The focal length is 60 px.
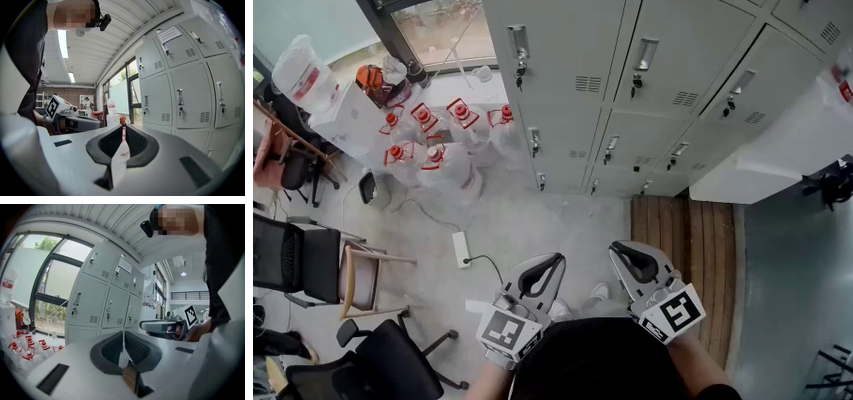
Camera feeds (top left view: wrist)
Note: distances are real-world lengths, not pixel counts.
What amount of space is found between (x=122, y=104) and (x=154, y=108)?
177.9cm

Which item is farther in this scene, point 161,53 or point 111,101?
point 111,101

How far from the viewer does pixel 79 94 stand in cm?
361.2

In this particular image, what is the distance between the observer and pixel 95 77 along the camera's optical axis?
134.62 inches

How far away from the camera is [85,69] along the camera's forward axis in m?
2.399

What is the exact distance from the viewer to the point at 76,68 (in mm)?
2155

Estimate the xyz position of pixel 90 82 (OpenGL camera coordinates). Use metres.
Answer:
(-2.492, 1.031, -3.953)

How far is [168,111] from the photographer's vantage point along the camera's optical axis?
0.373 metres

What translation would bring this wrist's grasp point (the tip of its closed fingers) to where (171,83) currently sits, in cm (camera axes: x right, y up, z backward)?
(36.7, 15.0, -24.9)

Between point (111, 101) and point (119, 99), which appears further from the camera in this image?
point (119, 99)

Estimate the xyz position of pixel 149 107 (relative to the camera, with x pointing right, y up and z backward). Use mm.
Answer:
(242, -101, -511)

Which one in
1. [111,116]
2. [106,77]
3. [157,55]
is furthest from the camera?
[106,77]

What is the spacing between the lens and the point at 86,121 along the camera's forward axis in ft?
0.400

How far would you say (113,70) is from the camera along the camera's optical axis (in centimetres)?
243.8

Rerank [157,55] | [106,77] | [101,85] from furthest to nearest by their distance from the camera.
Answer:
[101,85], [106,77], [157,55]

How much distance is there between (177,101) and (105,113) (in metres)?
2.310

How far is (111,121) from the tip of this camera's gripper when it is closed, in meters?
1.469

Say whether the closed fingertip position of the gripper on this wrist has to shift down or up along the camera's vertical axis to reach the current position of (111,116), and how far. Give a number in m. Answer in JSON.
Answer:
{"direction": "down", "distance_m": 0.462}

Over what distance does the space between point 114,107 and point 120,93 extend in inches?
34.64

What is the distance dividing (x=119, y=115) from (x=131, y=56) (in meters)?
2.228

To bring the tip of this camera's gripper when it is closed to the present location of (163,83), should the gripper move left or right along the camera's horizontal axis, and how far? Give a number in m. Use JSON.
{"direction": "right", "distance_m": 0.327}

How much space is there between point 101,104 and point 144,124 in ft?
11.715

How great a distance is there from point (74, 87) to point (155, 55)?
4936mm

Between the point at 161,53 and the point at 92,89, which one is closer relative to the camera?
the point at 161,53

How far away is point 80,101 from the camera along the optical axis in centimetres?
356.1

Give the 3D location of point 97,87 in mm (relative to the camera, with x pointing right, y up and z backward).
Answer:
(-1907, 643, -4039)

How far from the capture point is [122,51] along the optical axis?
1.560m
